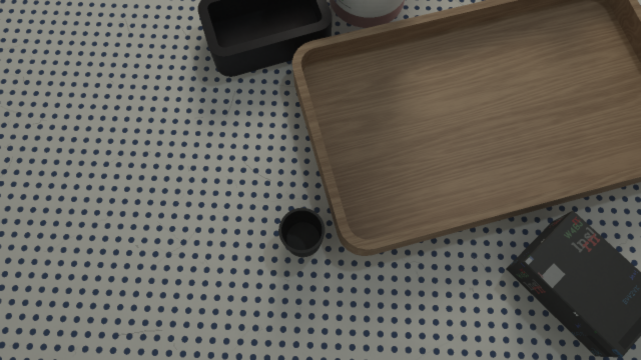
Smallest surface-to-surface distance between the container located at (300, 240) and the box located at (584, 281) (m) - 0.136m
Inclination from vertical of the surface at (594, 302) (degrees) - 90 degrees
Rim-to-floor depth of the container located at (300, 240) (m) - 0.028m
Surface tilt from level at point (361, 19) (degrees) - 90 degrees
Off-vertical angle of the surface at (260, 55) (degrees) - 0 degrees
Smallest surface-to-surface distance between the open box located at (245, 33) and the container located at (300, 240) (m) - 0.135m
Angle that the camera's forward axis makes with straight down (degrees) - 18 degrees
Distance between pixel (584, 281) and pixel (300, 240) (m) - 0.198m
